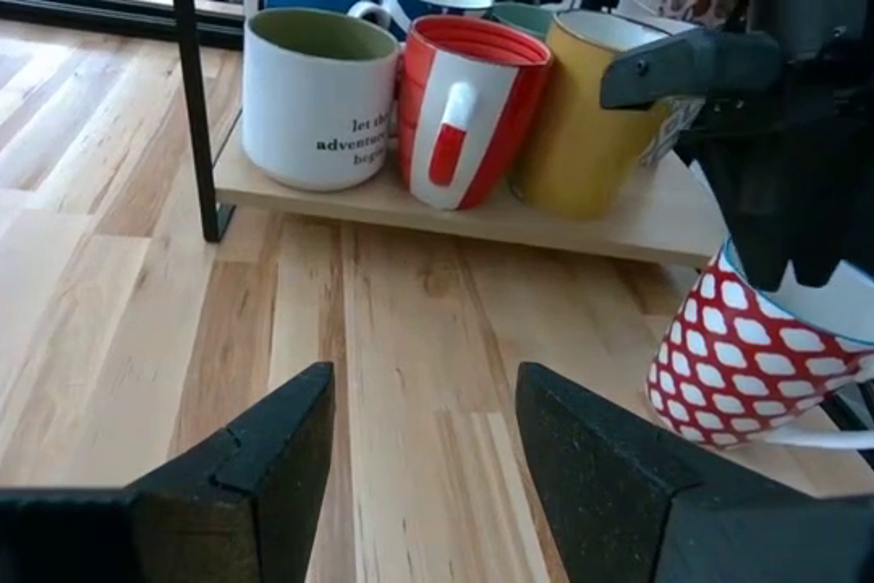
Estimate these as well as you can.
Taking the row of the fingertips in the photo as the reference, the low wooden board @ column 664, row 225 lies above it.
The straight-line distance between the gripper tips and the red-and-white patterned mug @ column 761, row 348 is 221 millimetres.
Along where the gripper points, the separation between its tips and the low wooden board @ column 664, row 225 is 298 millimetres.
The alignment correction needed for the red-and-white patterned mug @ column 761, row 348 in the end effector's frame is 170 millimetres to the right and 54 millimetres down.
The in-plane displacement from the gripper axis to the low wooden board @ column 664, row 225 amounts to 203 millimetres to the right and 30 millimetres down.
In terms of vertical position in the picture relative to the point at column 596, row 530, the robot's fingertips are further up.
